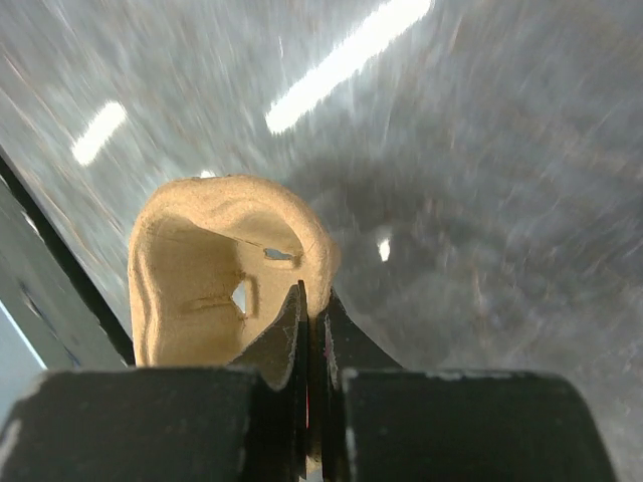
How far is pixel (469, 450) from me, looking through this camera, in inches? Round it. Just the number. 1
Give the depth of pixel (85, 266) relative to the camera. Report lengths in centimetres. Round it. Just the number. 30
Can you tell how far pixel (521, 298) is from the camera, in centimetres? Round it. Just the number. 17
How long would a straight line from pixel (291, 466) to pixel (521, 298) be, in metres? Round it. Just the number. 0.14
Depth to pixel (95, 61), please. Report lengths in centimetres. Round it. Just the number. 23
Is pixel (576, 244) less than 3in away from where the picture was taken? No.
